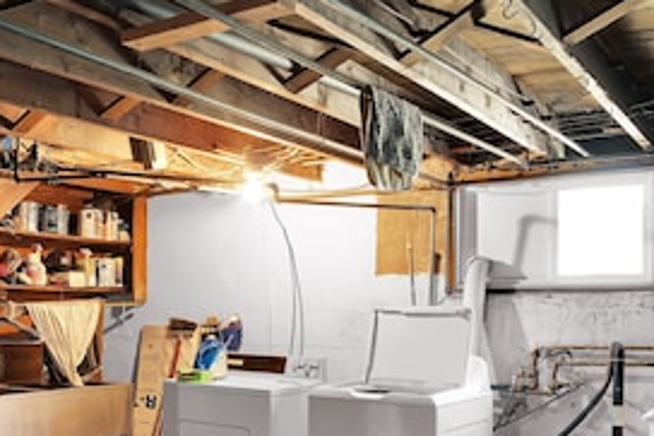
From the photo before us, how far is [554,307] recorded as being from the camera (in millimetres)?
4739

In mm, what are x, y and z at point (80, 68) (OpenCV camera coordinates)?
(-828, -503, 2847)

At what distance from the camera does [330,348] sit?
5247 millimetres

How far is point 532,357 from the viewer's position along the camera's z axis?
4734 millimetres

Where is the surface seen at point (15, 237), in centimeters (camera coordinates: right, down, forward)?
(-204, 12, 541)

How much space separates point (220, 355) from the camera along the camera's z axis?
16.4 ft

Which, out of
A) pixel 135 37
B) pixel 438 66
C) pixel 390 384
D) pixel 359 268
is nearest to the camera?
pixel 135 37

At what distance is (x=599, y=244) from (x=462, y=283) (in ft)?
2.29

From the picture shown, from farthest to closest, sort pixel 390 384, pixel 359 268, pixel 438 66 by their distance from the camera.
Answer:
pixel 359 268, pixel 390 384, pixel 438 66

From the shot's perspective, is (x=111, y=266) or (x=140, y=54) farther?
(x=111, y=266)

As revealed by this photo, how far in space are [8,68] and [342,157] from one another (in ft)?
5.84

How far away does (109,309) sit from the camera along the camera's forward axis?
6082 mm

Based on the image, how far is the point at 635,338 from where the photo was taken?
4567mm

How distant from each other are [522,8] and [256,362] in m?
3.60

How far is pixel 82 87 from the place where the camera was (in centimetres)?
360

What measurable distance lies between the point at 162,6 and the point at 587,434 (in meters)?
3.24

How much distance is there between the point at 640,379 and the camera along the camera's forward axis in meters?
4.53

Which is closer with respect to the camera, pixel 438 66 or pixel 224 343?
pixel 438 66

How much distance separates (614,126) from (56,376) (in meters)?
3.39

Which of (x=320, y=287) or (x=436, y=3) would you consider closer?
(x=436, y=3)

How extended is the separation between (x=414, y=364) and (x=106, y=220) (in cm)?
261

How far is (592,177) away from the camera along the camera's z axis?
4.79 metres

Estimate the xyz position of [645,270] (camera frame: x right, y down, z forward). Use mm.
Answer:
(1546, 282, 4642)
